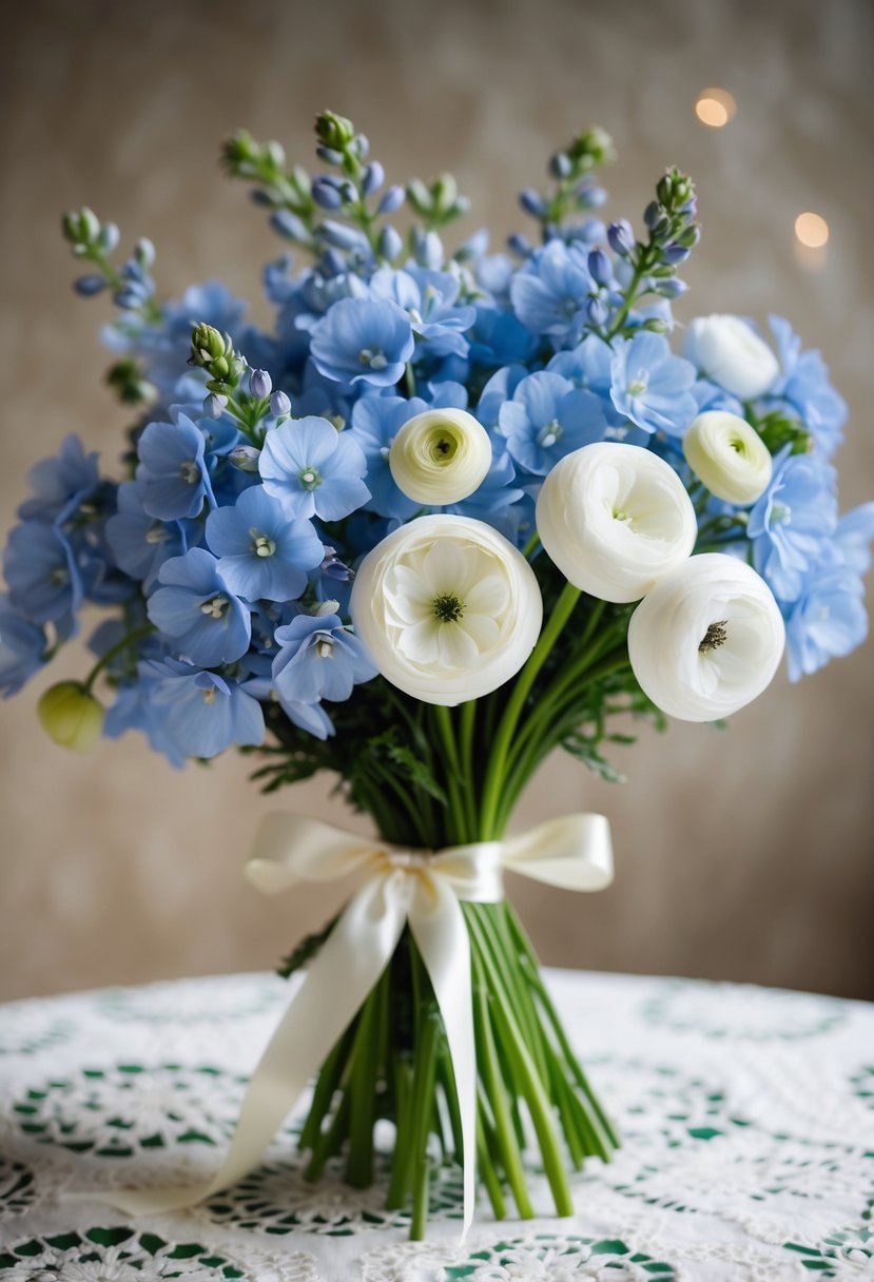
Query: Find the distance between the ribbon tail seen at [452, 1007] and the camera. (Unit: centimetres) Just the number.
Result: 64.9
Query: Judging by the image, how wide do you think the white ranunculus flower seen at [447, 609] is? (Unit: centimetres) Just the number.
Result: 6.1
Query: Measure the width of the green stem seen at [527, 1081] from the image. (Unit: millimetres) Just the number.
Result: 8
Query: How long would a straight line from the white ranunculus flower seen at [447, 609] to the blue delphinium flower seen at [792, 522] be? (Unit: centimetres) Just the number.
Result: 14.3
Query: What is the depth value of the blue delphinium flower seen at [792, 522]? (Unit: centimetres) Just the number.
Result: 65.6
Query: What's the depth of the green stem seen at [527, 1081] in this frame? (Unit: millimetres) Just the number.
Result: 672
